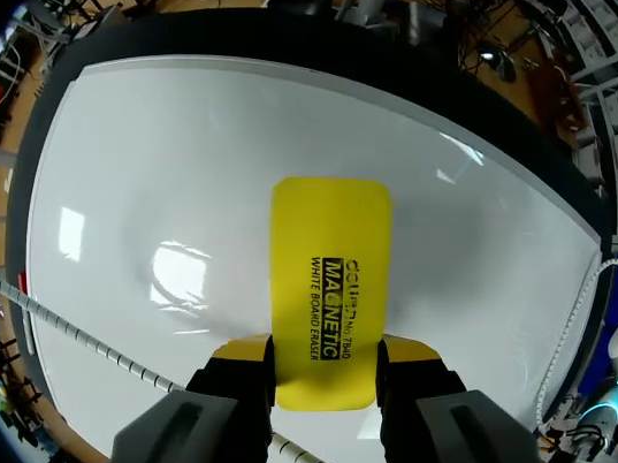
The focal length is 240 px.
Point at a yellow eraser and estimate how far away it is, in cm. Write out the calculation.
Position in the image: (332, 224)
Edges: (272, 294), (386, 294)
Span in pixels = 386 − 272 = 114 px
True span ≈ 4.3 cm
Distance = focal length × true span / span in pixels = 240 × 4.3 / 114 = 9.1 cm
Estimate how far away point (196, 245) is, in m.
0.158
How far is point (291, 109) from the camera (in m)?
0.164
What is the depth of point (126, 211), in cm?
15.0
